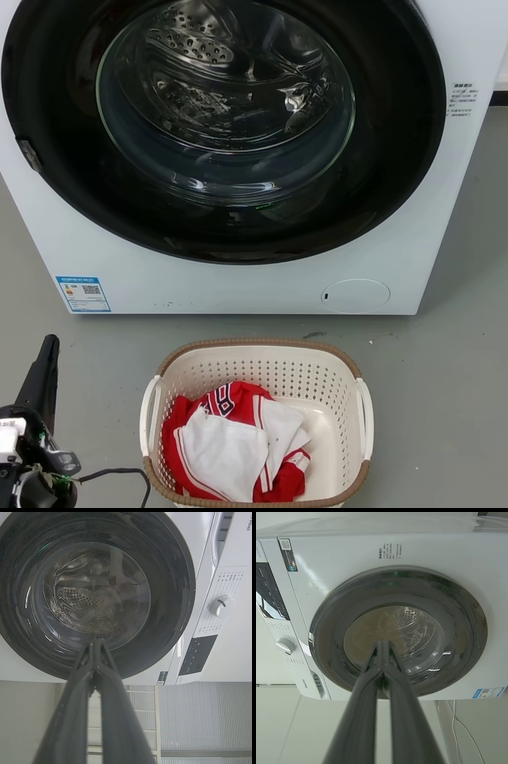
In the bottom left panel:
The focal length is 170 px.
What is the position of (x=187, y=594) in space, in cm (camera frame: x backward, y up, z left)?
(-41.3, 9.8, -13.6)

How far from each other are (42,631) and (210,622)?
479 mm

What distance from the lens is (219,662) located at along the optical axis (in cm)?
67.0

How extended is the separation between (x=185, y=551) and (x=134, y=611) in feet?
0.62

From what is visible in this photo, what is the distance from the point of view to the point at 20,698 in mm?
982

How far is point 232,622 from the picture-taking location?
57.2 centimetres

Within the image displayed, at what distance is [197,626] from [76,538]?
39.6cm

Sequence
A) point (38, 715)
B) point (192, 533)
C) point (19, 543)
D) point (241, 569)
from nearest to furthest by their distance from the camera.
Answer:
point (19, 543) → point (192, 533) → point (241, 569) → point (38, 715)

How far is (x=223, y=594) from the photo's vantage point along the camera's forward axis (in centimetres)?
47.5

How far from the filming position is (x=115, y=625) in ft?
1.72

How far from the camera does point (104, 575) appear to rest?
44.6 centimetres

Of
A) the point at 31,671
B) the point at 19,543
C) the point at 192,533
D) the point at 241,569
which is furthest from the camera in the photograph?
the point at 31,671

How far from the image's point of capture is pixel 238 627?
1.942ft

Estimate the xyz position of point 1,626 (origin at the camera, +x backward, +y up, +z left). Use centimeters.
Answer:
(-40.6, 2.9, 32.7)

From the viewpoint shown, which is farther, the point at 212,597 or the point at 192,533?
the point at 212,597

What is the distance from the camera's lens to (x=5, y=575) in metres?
0.35

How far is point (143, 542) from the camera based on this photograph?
35.4 cm

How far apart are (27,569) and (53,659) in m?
0.26

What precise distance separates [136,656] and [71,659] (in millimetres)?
194

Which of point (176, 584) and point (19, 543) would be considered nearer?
point (19, 543)

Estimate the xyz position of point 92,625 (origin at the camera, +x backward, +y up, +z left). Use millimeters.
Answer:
(-534, 39, 106)

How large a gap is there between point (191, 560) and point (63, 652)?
0.40m
